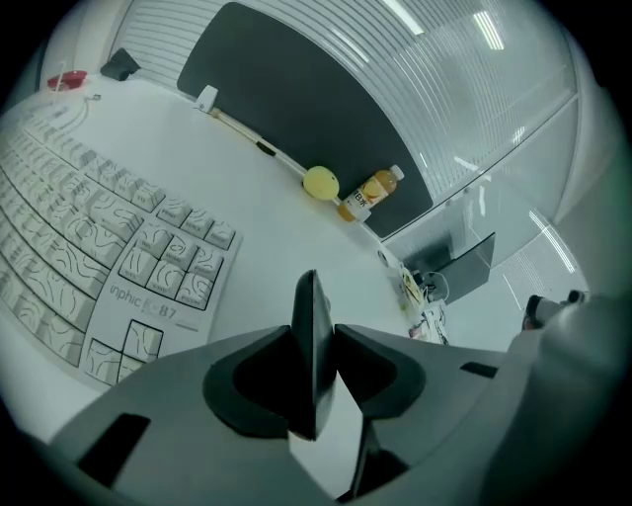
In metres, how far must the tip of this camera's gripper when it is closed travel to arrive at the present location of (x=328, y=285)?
0.103

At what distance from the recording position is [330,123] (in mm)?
256

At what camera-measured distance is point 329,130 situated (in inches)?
10.59

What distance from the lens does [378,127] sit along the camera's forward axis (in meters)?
0.259

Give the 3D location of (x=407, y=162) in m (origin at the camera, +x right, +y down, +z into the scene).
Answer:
(0.242, -0.235, 0.316)

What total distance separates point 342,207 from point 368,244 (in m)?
0.145

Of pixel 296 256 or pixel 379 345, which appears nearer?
pixel 379 345

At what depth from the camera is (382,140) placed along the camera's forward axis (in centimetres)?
28.0

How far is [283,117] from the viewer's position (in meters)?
0.242

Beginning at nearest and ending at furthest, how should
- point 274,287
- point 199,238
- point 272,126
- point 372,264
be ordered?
point 199,238
point 274,287
point 272,126
point 372,264

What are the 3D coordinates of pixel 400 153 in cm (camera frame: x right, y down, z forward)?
(21.5, -24.7, 30.0)

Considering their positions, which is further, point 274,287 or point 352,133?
point 352,133

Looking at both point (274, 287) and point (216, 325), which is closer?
point (216, 325)

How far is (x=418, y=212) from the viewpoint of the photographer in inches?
17.30

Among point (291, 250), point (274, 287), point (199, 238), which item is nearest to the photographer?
point (199, 238)

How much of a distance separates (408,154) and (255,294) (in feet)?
1.453

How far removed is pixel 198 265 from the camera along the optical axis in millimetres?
90

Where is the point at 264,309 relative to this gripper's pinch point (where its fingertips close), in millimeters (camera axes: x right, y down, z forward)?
(-54, 0, 21)

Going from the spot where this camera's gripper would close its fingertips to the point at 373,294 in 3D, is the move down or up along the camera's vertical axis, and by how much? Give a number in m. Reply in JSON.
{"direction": "down", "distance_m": 0.034}

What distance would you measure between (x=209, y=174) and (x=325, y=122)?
10.14 inches

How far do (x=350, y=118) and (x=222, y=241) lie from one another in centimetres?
34.1

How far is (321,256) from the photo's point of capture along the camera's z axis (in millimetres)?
234

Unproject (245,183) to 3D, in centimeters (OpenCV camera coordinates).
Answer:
(-9.5, -9.8, 18.7)

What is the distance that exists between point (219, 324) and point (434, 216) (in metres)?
0.690

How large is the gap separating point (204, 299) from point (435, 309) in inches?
53.12

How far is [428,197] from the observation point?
39.0 cm

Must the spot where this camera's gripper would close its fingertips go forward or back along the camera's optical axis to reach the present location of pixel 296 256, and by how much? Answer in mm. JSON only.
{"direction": "forward", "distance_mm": 85}
